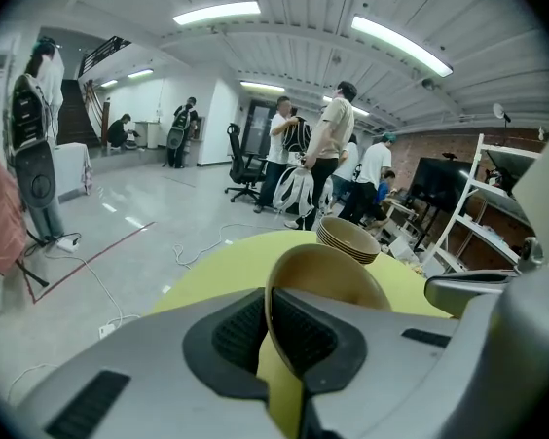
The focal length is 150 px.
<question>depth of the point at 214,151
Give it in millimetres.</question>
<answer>4153 millimetres</answer>
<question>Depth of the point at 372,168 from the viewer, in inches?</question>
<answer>75.7 inches</answer>
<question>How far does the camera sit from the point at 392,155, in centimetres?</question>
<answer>352.6 centimetres</answer>
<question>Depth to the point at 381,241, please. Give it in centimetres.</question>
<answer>243.5 centimetres</answer>
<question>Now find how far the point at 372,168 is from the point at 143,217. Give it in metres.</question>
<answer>3.064 metres</answer>
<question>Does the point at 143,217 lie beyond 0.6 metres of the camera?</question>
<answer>yes</answer>
